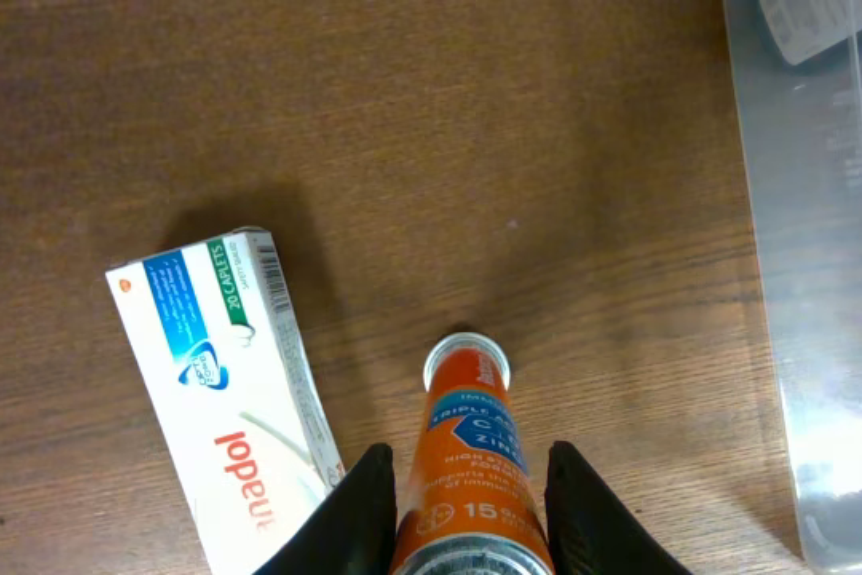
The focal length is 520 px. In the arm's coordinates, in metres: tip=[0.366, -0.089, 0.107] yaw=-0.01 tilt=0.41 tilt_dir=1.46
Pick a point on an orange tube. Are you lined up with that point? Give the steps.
Orange tube: at (470, 527)
Where the gripper would land: (471, 472)
Gap right in the picture ≈ -0.001 m
Gap up in the picture ≈ 0.000 m
Picture right, in the arm's axes = (cos(yaw), sin(yaw)) = (cos(-0.01), sin(-0.01)) = (1.000, -0.010)
Picture up, in the arm's axes = (-sin(yaw), cos(yaw)) = (0.010, 1.000)
Move = gap right × picture right + gap up × picture up = -0.001 × (1.000, -0.010) + 0.000 × (0.010, 1.000) = (-0.001, 0.000) m
Target = tip + move = (0.366, -0.089) + (-0.001, 0.000) = (0.365, -0.089) m
Length of the move = √((-0.001)² + 0.000²) = 0.001 m
Lined up (within 0.02 m)? 0.001 < 0.02, so yes
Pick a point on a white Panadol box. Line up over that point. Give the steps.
White Panadol box: at (200, 296)
Where the gripper would land: (471, 472)
Gap right in the picture ≈ -0.091 m
Gap up in the picture ≈ 0.027 m
Picture right, in the arm's axes = (cos(yaw), sin(yaw)) = (cos(-0.01), sin(-0.01)) = (1.000, -0.010)
Picture up, in the arm's axes = (-sin(yaw), cos(yaw)) = (0.010, 1.000)
Move = gap right × picture right + gap up × picture up = -0.091 × (1.000, -0.010) + 0.027 × (0.010, 1.000) = (-0.091, 0.028) m
Target = tip + move = (0.366, -0.089) + (-0.091, 0.028) = (0.275, -0.061) m
Length of the move = √((-0.091)² + 0.028²) = 0.095 m
Lined up to begin with (within 0.02 m)? 0.095 ≥ 0.02, so no
